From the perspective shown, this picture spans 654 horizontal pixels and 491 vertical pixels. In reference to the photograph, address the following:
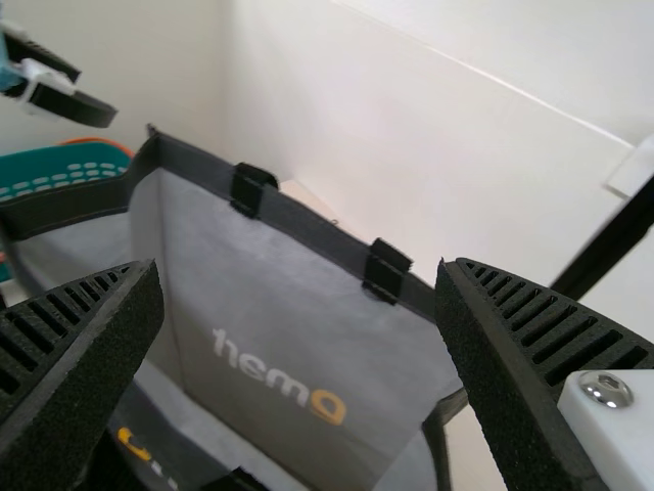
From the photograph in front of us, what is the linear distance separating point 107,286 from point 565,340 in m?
0.103

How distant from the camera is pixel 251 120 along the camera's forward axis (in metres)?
1.001

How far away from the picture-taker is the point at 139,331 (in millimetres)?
100

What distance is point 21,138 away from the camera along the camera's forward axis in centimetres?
76.9

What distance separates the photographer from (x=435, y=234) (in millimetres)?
717

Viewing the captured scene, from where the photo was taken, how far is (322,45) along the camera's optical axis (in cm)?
74.6

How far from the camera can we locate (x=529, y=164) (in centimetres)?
55.6

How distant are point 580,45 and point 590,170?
0.150 metres

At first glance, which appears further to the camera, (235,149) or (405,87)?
(235,149)

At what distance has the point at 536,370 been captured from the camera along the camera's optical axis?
0.071 meters

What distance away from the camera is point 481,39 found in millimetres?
549

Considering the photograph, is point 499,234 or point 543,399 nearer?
point 543,399

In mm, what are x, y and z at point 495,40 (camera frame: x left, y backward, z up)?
(-227, -539, 277)

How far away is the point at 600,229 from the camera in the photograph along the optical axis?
519mm

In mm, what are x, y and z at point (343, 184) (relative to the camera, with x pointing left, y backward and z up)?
(-34, -844, 126)

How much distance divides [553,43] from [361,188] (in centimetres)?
40.6

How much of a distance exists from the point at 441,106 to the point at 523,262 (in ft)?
0.889

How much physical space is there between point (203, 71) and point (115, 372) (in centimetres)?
99.7

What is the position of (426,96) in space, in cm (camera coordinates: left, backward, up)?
(-15.7, -63.4, 23.5)

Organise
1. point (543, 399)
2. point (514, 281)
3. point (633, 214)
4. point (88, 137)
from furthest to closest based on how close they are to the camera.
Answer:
1. point (88, 137)
2. point (633, 214)
3. point (514, 281)
4. point (543, 399)

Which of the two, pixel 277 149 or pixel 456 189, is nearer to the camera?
pixel 456 189

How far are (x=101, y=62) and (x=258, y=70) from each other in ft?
1.042

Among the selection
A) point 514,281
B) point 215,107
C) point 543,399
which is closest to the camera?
point 543,399
